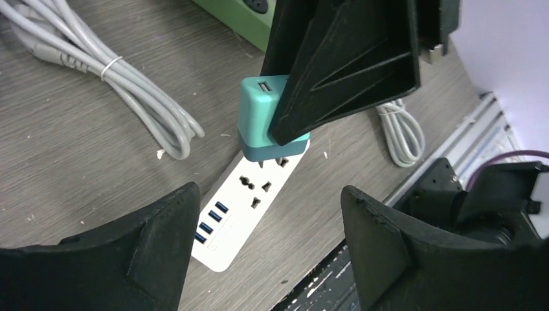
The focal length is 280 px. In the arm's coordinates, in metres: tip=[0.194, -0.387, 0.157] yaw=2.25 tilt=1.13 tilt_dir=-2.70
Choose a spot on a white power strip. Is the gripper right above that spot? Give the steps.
White power strip: at (239, 199)
Spot straight below the gripper: (216, 200)
Offset right in the image ≈ 0.021 m
Offset up in the image ≈ 0.001 m
Image right, in the arm's axes = (cos(yaw), sin(yaw)) = (cos(2.25), sin(2.25)) = (-0.628, 0.778)
Image up, in the arm's axes = (-sin(yaw), cos(yaw)) = (-0.778, -0.628)
Move = offset right * image right + offset up * image up = 0.021 * (-0.628, 0.778) + 0.001 * (-0.778, -0.628) = (-0.014, 0.016) m
Target = tip + move = (0.194, -0.387) + (-0.014, 0.016) = (0.180, -0.371) m
Length of the move = sqrt((-0.014)^2 + 0.016^2) = 0.021 m
Lined up (within 0.02 m)? 0.021 >= 0.02, so no
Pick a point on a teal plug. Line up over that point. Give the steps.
Teal plug: at (261, 89)
Spot straight below the gripper: (216, 200)
Offset right in the image ≈ -0.009 m (measured parallel to the ground, though from here the point appears right of the landing spot)
Offset up in the image ≈ 0.053 m
Image right, in the arm's axes = (cos(yaw), sin(yaw)) = (cos(2.25), sin(2.25)) = (-0.628, 0.778)
Image up, in the arm's axes = (-sin(yaw), cos(yaw)) = (-0.778, -0.628)
Move = offset right * image right + offset up * image up = -0.009 * (-0.628, 0.778) + 0.053 * (-0.778, -0.628) = (-0.036, -0.040) m
Target = tip + move = (0.194, -0.387) + (-0.036, -0.040) = (0.158, -0.427) m
Length of the move = sqrt((-0.036)^2 + (-0.040)^2) = 0.054 m
Lined up to begin with (within 0.02 m)? 0.054 >= 0.02, so no
